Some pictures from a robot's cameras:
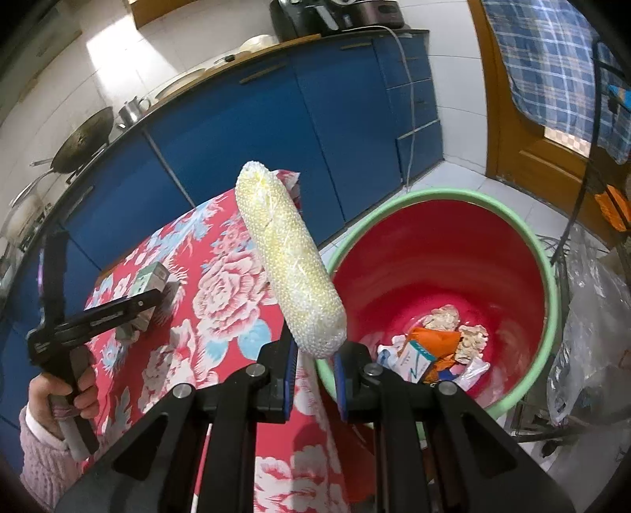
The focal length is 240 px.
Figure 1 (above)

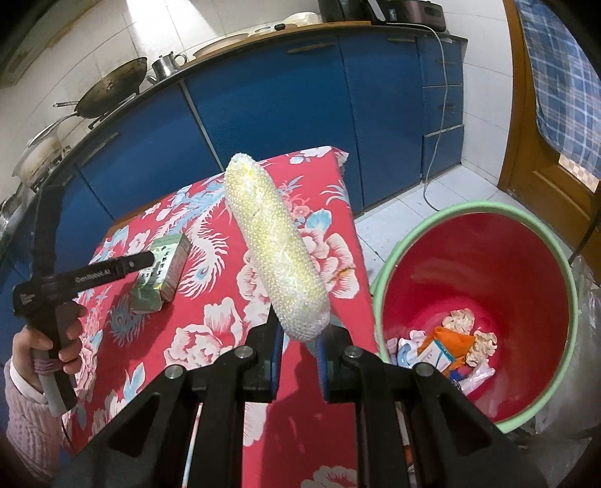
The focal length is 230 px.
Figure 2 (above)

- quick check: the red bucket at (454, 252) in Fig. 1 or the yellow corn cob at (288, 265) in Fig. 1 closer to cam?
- The yellow corn cob
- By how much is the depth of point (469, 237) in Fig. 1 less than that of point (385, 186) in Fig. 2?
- 700 millimetres
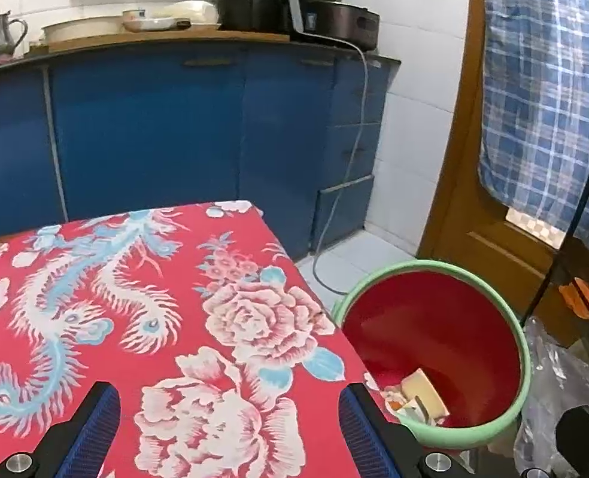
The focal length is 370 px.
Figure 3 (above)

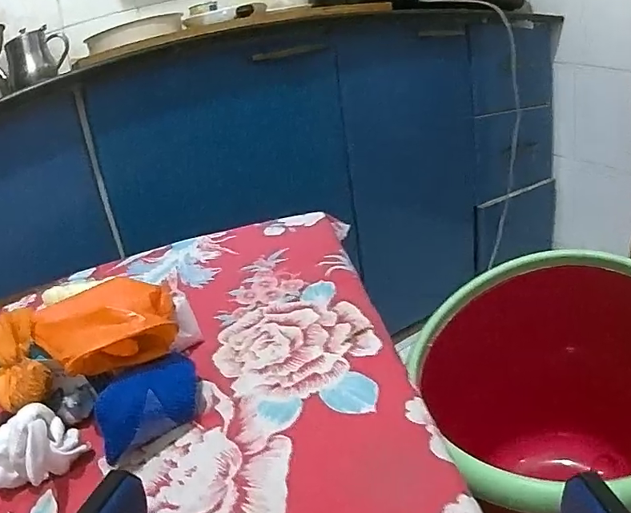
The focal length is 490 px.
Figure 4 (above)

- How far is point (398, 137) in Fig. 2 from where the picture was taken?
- Approx. 807 millimetres
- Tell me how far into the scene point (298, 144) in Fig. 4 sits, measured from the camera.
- Approx. 903 millimetres
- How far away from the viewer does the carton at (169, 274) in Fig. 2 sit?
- Approx. 229 millimetres
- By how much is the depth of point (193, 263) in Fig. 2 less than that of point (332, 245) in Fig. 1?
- 766 millimetres
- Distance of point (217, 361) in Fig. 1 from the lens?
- Approx. 189 millimetres
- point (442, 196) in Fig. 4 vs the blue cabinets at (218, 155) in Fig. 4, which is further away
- Point (442, 196) in Fig. 4
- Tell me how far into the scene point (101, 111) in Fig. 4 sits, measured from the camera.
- Approx. 691 millimetres
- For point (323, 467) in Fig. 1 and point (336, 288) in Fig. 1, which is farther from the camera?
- Point (336, 288) in Fig. 1
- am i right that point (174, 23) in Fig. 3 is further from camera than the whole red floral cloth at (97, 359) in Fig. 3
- Yes
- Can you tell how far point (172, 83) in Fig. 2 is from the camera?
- Approx. 406 millimetres
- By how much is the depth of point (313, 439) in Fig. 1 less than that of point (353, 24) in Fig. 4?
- 756 millimetres
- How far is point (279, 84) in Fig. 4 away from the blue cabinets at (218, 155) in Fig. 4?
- Approx. 167 millimetres
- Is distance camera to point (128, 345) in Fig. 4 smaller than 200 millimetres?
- No
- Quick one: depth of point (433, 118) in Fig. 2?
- Approx. 805 millimetres
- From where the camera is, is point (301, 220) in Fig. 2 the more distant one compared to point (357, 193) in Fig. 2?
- No
